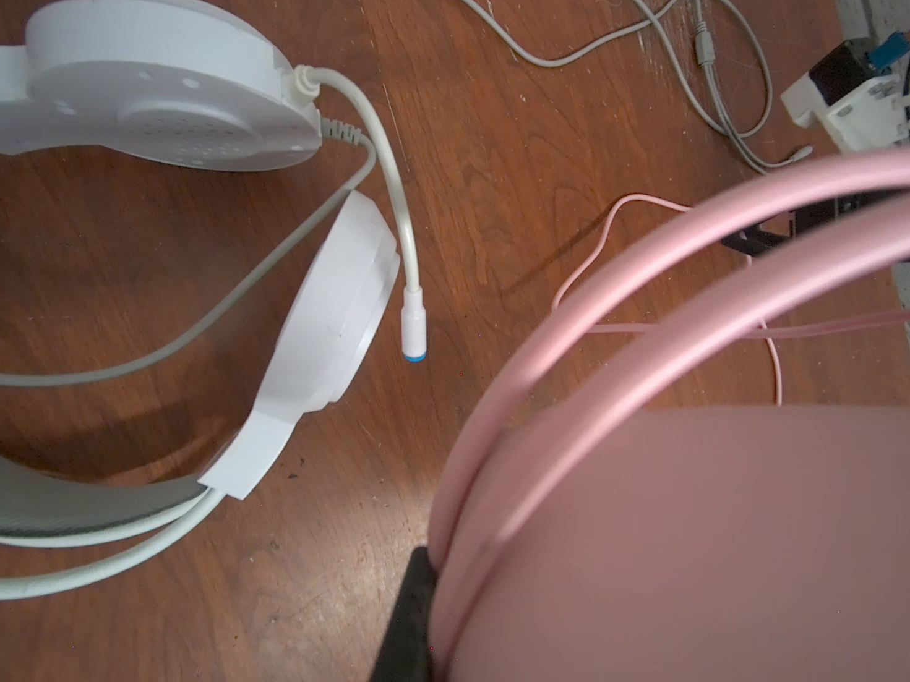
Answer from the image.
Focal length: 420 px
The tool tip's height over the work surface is 159mm.
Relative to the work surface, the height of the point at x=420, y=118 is 0mm.
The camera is 248mm above the work surface.
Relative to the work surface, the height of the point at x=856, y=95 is 108mm.
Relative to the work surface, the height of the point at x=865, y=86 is 112mm.
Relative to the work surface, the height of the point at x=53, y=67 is 86mm.
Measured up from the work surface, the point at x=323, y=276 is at 101mm.
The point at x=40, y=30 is 83mm above the work surface.
